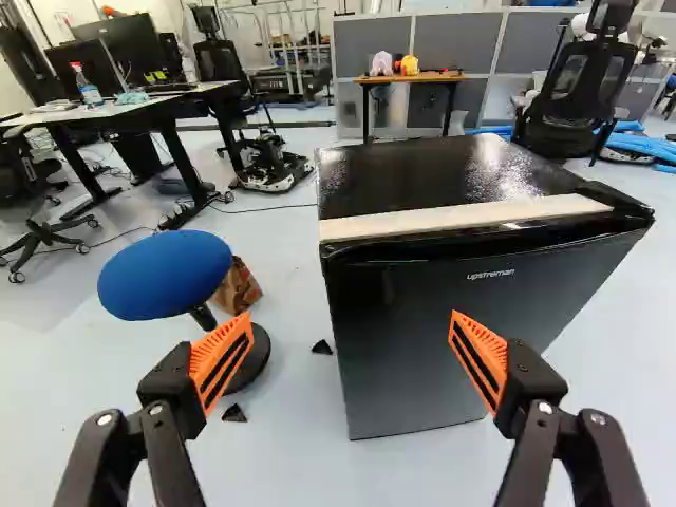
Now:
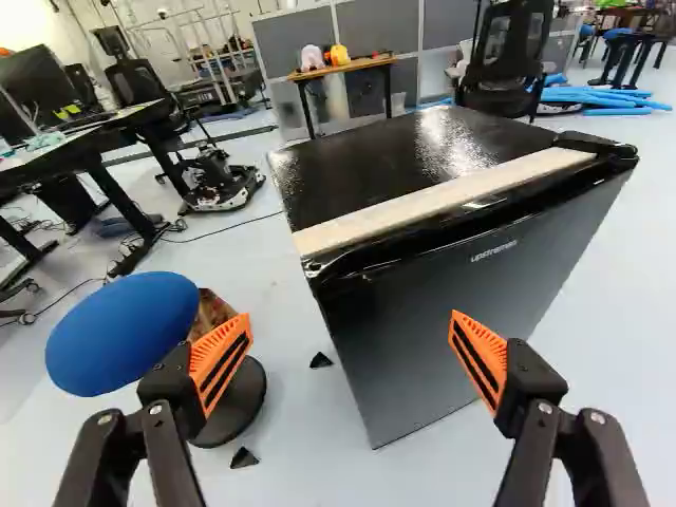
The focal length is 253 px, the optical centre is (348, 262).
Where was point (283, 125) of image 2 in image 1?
[341, 122]
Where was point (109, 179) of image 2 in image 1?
[177, 143]
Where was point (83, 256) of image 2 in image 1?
[141, 206]
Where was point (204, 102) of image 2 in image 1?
[274, 89]
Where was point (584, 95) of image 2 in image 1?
[657, 149]
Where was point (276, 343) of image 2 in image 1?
[286, 322]
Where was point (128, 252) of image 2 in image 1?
[179, 211]
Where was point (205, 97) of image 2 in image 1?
[276, 84]
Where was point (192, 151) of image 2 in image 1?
[254, 132]
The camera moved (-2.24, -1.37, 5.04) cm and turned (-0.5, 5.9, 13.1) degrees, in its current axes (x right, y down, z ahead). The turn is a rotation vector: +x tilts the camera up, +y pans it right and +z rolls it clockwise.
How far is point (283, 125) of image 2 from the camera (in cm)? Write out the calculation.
Same point in image 1: (341, 122)
Lens distortion: small
With the camera's turn undone = (341, 122) rotated by (0.5, -5.9, -13.1) degrees = (282, 125)
Shift in x = 282 - 283 = -1 px, too small to triangulate
Estimated depth ~ 305.5 cm
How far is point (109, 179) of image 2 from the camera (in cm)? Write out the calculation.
Same point in image 1: (177, 143)
Lens distortion: small
With the camera's turn undone = (177, 143) rotated by (0.5, -5.9, -13.1) degrees = (110, 179)
Shift in x = 110 - 109 = 1 px, too small to triangulate
Estimated depth ~ 139.4 cm
